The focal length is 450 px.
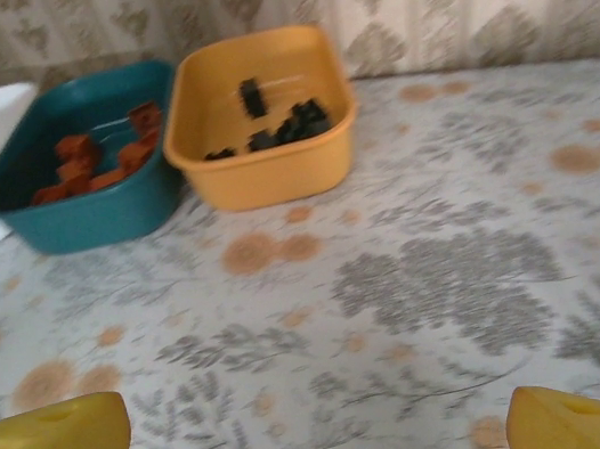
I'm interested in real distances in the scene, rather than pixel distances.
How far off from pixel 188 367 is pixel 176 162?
0.160 m

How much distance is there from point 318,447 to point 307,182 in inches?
8.21

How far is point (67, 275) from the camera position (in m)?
0.385

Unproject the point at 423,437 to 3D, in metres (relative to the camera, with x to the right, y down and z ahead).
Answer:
(0.068, 0.116, 0.236)

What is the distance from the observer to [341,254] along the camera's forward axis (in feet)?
1.123

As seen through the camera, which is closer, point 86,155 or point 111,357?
point 111,357

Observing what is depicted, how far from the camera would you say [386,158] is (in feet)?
1.364

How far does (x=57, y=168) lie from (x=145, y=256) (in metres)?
0.198

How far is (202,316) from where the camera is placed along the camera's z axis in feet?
1.069

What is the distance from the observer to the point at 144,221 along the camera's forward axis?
38.6 cm

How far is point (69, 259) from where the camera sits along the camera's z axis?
40.1cm

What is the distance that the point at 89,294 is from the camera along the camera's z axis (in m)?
0.364

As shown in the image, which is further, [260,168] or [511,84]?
[511,84]

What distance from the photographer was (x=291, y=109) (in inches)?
18.31

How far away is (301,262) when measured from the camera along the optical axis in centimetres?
34.4

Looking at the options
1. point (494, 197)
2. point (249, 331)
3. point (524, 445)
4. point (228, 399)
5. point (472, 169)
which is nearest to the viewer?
point (524, 445)

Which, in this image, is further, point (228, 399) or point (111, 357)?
point (111, 357)

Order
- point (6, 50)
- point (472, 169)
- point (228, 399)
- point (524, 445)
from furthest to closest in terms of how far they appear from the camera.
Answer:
point (6, 50) > point (472, 169) > point (228, 399) > point (524, 445)

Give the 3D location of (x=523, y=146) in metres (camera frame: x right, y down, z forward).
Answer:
(0.198, -0.069, 0.392)

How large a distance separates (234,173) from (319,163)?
0.226ft

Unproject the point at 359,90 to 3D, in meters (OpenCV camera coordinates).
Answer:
(0.069, -0.153, 0.516)

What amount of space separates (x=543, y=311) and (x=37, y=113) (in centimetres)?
52.1

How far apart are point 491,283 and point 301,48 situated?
13.83 inches
